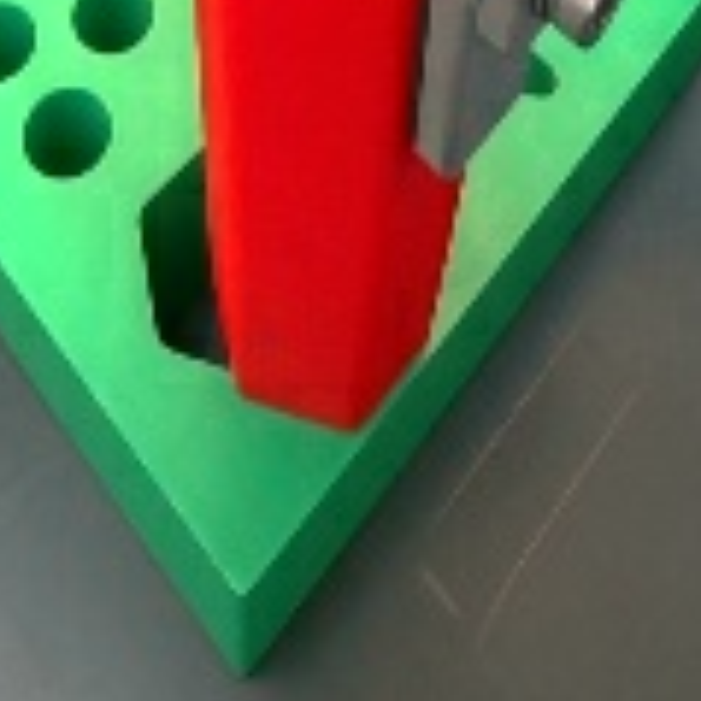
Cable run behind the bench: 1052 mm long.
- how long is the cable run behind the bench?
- 1052 mm
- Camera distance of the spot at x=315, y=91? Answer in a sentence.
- The range from the camera to the spot at x=315, y=91 is 5.1 in.
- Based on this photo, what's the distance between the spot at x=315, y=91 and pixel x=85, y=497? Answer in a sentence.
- The spot at x=315, y=91 and pixel x=85, y=497 are 5.4 in apart.
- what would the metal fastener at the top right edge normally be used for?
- It's normally used to hold parts together.
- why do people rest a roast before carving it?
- Resting lets the meat hold on to more of its juices when it's cut.
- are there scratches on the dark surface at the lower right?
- Yes, there are a few light scratches on it.
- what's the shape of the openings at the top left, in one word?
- Round
